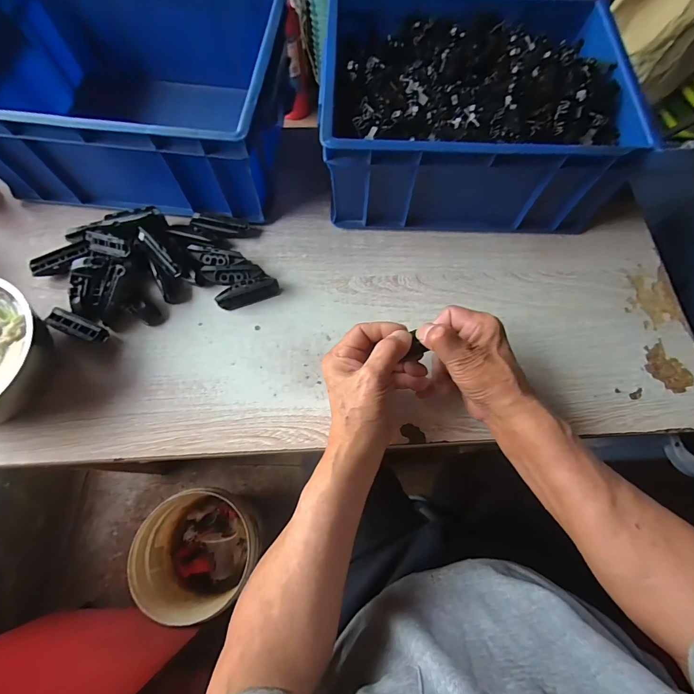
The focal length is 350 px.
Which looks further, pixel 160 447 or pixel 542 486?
pixel 160 447

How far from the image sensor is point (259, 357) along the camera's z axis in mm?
400

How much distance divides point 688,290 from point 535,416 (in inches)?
27.32

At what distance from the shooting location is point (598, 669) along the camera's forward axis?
230mm

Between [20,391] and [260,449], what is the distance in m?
0.246

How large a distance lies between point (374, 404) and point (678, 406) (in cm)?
34.6

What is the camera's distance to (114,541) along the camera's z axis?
0.981 meters

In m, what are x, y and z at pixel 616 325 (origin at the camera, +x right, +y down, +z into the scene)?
(0.320, -0.025, 0.412)

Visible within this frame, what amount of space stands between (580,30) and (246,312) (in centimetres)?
54.4

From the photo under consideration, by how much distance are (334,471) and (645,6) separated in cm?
167.4

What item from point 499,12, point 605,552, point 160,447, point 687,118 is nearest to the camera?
point 605,552

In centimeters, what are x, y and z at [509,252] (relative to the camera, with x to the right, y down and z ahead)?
(21.3, -12.3, 45.9)

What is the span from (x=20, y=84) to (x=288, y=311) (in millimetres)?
438

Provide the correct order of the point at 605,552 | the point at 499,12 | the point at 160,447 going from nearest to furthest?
the point at 605,552, the point at 160,447, the point at 499,12

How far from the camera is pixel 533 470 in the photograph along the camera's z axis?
304 mm

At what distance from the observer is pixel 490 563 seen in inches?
14.06

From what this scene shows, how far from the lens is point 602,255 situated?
1.473 ft

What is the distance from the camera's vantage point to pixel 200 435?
1.210ft

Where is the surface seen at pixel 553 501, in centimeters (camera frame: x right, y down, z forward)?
(17.9, 13.3, 29.8)

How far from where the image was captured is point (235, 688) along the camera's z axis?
26.5 centimetres

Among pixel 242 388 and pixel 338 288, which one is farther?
pixel 338 288

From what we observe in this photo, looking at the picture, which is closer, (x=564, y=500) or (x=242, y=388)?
(x=564, y=500)

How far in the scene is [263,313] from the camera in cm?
42.0
